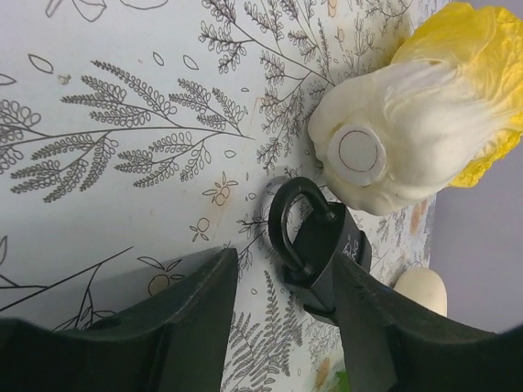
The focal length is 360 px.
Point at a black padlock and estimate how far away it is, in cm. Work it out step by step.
Location: (328, 233)
Edges: (284, 273), (355, 223)
Size in the image = sqrt((355 - 284)^2 + (273 - 223)^2) = 87 px
Actual size: about 4.8 cm
Distance = focal length * actual size / size in the image = 360 * 4.8 / 87 = 19.9 cm
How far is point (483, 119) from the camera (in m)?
0.189
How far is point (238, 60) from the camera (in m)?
0.141
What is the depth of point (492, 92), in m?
0.209
